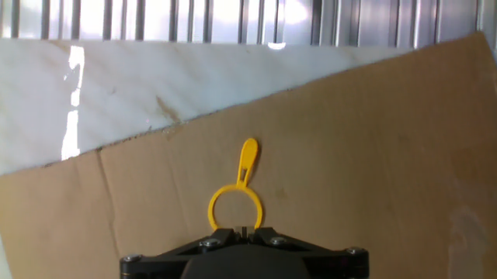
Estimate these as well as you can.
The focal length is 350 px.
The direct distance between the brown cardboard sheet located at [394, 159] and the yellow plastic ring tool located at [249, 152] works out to 14.5 cm.
